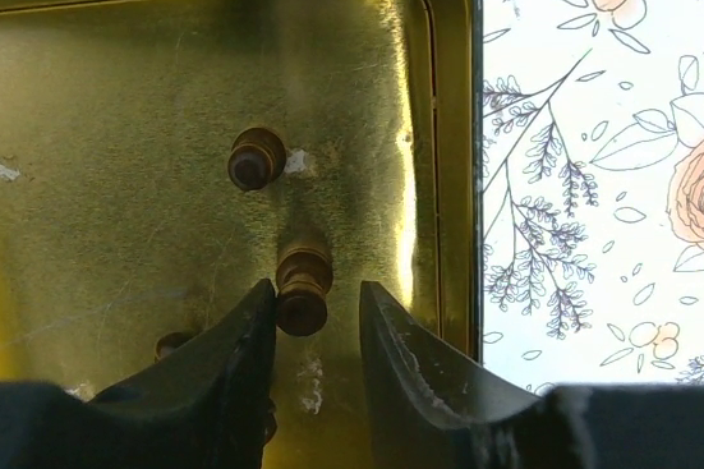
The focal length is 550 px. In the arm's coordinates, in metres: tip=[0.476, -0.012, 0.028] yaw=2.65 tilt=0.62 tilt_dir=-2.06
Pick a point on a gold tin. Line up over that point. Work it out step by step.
Gold tin: at (21, 228)
Where the gripper would land: (319, 295)
Offset right in the image ≈ -0.089 m
Offset up in the image ≈ 0.015 m
Image right, in the arm's axes = (cos(yaw), sin(yaw)) = (cos(2.65), sin(2.65)) = (-0.882, 0.472)
Image up, in the arm's axes = (-sin(yaw), cos(yaw)) = (-0.472, -0.882)
Move = offset right × image right + offset up × image up = -0.089 × (-0.882, 0.472) + 0.015 × (-0.472, -0.882) = (0.071, -0.055) m
New position = tip + move = (0.476, -0.012) + (0.071, -0.055) = (0.547, -0.067) m
Length of the move = √(0.071² + (-0.055)²) = 0.090 m
Lined up already (within 0.02 m)? 0.090 ≥ 0.02, so no
